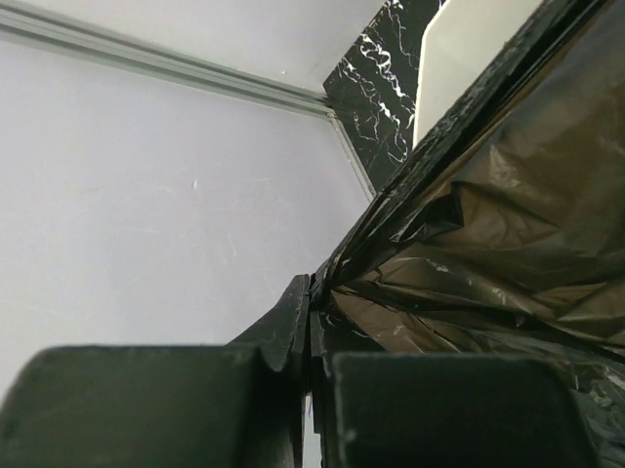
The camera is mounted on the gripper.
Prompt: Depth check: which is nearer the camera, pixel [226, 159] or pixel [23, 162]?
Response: Pixel [23, 162].

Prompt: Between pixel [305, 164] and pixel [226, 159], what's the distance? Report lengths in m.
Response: 0.144 m.

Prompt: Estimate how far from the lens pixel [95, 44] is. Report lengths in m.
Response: 0.446 m.

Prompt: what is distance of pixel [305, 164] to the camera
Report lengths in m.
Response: 0.608 m.

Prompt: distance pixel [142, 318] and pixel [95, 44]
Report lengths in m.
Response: 0.336 m.

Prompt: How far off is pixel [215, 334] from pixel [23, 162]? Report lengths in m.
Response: 0.241 m.

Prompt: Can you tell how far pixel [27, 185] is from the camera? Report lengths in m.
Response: 0.341 m.

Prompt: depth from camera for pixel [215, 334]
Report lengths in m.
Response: 0.377 m.

